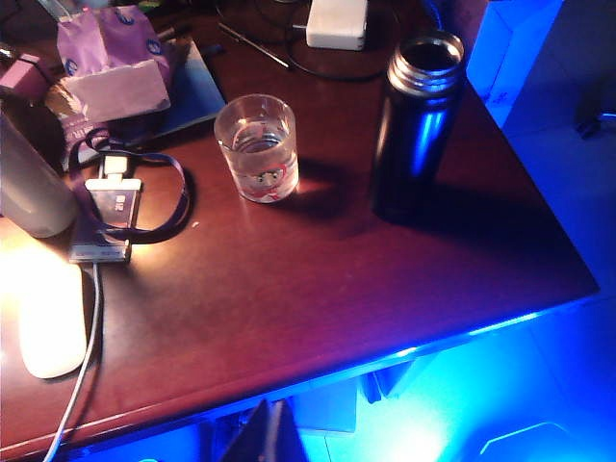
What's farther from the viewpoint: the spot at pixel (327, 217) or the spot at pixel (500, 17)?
the spot at pixel (500, 17)
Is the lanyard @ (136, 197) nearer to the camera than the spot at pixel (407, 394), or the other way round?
the lanyard @ (136, 197)
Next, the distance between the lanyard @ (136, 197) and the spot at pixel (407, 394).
1003 millimetres
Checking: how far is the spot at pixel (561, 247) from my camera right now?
455 millimetres
